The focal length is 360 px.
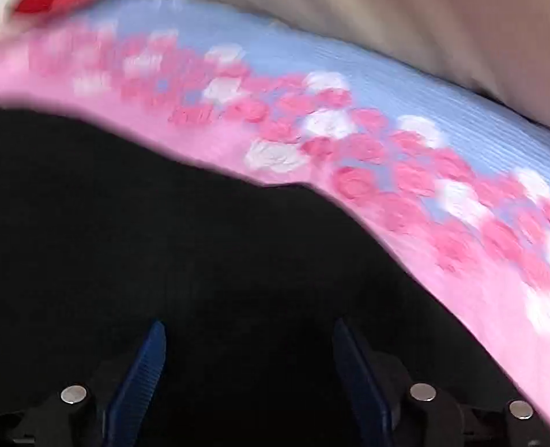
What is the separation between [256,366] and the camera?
0.118 m

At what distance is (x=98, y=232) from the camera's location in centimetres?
14.5

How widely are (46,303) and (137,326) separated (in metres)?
0.040

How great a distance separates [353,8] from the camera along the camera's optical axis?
28.1cm

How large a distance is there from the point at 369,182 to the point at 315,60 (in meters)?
0.163

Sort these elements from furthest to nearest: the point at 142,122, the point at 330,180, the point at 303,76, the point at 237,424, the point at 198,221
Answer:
the point at 303,76, the point at 142,122, the point at 330,180, the point at 198,221, the point at 237,424

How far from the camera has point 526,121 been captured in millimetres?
255

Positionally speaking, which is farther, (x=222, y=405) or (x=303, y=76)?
(x=303, y=76)

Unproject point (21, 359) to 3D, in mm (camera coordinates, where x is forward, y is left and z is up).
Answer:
(99, 93, -50)

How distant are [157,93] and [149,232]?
15.4 centimetres

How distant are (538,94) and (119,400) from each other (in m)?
0.334

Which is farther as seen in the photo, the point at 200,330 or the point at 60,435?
the point at 200,330

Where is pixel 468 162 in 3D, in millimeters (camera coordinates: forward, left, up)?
(221, -137, 43)

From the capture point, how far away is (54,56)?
0.319m

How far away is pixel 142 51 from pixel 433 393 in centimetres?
36.4

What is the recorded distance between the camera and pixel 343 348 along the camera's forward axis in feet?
0.351

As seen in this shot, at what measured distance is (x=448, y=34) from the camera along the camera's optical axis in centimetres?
24.2

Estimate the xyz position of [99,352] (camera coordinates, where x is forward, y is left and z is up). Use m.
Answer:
(0.110, 0.062, -0.046)

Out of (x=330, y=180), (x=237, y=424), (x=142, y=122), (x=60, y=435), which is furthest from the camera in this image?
(x=142, y=122)

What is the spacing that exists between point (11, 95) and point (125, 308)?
294 mm

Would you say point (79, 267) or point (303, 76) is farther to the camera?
point (303, 76)

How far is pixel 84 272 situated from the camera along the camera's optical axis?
0.130m

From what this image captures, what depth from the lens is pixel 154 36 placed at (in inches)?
13.32
